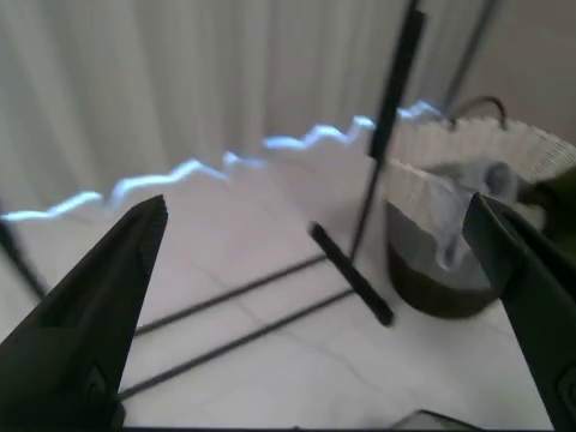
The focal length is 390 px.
depth from camera for the surface at (286, 385)
1. 5 feet 2. 8 feet 3. 13 feet 4. 3 feet
4
please estimate depth for the surface at (103, 177)
1. 9 feet 2. 4 feet
2
distance camera the surface at (48, 235)
1. 2 feet 2. 4 feet
2
